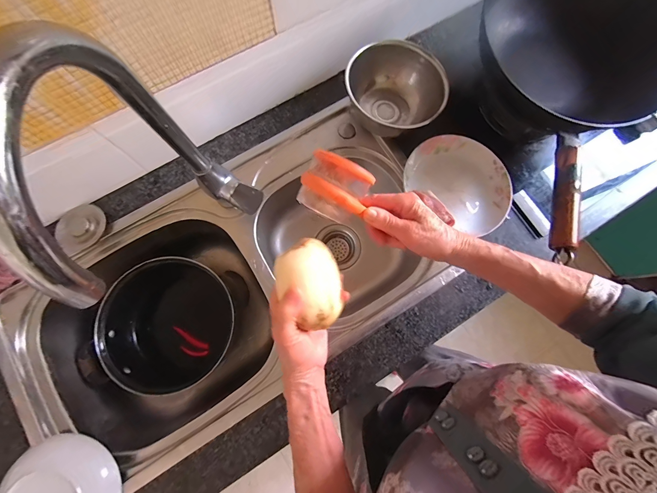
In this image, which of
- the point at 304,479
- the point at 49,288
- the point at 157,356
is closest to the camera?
the point at 49,288

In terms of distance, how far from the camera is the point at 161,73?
39.5cm

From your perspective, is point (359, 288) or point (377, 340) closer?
point (377, 340)

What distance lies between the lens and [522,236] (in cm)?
52.6

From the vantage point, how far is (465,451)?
0.721 feet

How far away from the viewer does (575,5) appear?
19.02 inches

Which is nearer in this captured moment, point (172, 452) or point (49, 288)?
point (49, 288)

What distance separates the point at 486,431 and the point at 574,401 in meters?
0.07

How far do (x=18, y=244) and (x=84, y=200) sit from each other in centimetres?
45.9

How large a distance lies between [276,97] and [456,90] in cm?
38.4

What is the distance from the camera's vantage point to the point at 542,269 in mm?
306

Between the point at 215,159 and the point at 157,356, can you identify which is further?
the point at 157,356

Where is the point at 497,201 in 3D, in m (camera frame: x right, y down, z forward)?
(0.311, -0.083, 0.522)

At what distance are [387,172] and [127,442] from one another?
0.69m

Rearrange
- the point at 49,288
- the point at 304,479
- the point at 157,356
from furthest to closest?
the point at 157,356 → the point at 304,479 → the point at 49,288

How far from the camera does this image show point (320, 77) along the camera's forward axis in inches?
25.86

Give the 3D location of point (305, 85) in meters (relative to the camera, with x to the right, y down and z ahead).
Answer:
(-0.051, -0.372, 0.656)

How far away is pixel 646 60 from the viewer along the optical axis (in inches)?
18.00

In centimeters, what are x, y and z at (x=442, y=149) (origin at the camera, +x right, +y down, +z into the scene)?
(21.8, -18.4, 54.0)

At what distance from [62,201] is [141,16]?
0.35 m

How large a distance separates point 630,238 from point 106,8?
1.57 meters

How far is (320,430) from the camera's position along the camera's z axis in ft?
0.96

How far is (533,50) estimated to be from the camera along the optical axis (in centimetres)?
52.0
